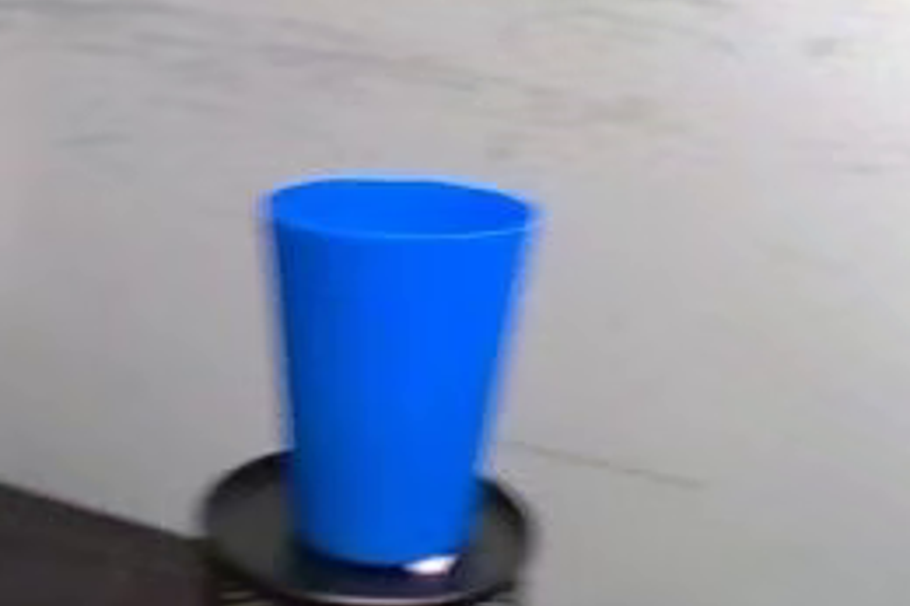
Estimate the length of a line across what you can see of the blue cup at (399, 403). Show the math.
True size ≈ 9.5 cm
Edge pixels: (399, 180), (399, 562)
Apparent size = 562 - 180 = 382 px
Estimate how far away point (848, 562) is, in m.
0.69
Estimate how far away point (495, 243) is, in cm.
29.5
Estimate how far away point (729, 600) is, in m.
0.73
